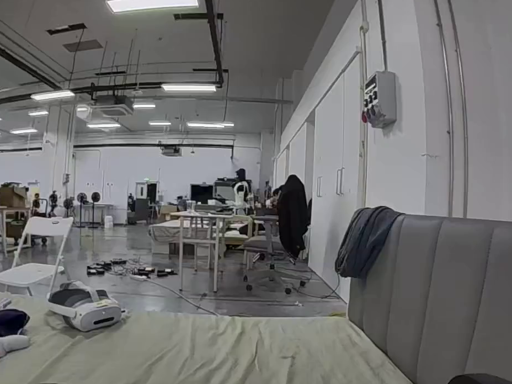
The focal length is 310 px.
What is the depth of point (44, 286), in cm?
149.3
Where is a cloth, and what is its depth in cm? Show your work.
Position in the image: (369, 225)
Edges: (342, 276), (381, 206)
Size in the image = √((381 − 342)² + (276 − 206)²) = 80 px
Physical size ≈ 23.9 cm
Depth = focal length × physical size ÷ size in the image = 310 × 23.9 ÷ 80 = 92.6 cm
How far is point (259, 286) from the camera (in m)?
3.32
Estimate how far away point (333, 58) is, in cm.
344.9
